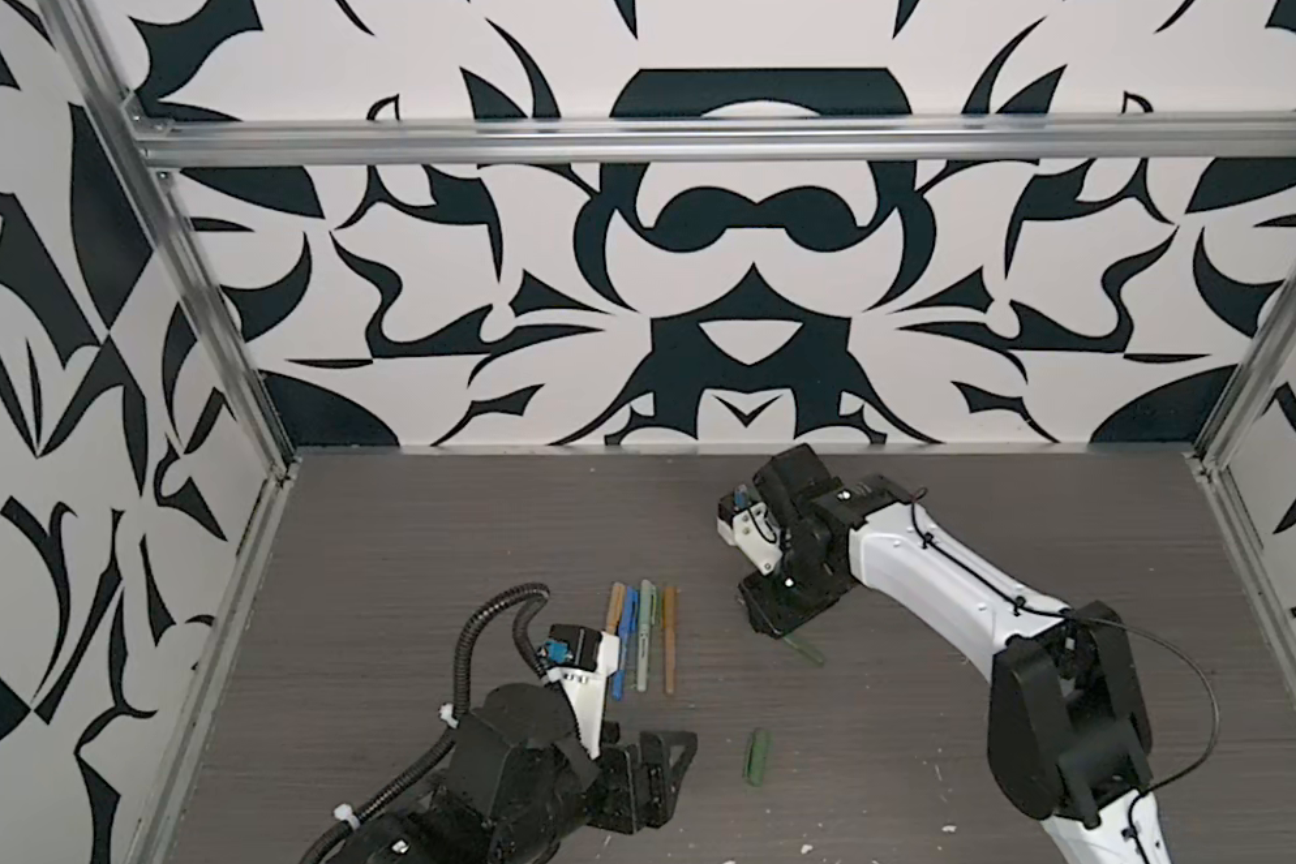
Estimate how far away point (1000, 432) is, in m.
1.289
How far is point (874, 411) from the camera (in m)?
1.264
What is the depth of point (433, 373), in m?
1.200
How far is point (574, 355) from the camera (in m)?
1.177
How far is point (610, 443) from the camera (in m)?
1.300
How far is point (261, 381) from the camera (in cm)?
121.0
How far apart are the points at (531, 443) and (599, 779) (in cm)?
68.0
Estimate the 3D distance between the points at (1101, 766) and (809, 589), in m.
0.323
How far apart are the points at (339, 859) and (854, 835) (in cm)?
51.3
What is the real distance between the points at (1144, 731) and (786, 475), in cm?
36.0
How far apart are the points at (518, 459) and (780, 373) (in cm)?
34.4
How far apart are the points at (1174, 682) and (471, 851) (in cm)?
44.7
